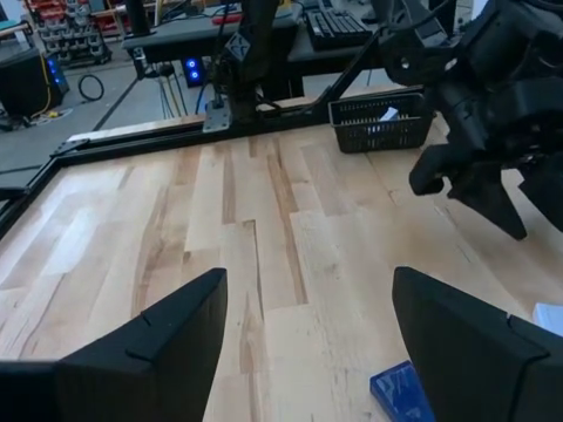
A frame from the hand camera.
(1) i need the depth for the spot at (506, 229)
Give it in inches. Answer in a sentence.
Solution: I'd estimate 13.9 in.
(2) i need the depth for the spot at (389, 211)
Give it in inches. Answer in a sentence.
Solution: I'd estimate 18.2 in.
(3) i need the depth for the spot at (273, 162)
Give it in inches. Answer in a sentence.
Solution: I'd estimate 24.1 in.
